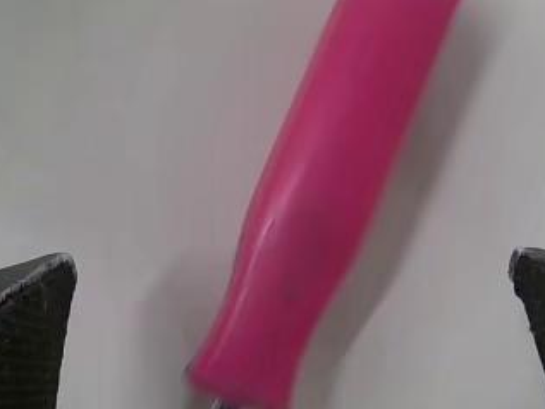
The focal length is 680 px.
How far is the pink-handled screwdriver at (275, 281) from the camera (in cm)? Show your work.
Physical size ≈ 1.6 cm
Edges: (235, 265), (327, 303)
Apparent size = √((327 - 235)² + (303 - 265)²) = 100 px
Distance = focal length · physical size / apparent size = 680 · 1.6 / 100 = 10.9 cm
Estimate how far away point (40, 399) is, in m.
0.085
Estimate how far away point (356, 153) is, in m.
0.106
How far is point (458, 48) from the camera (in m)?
0.125
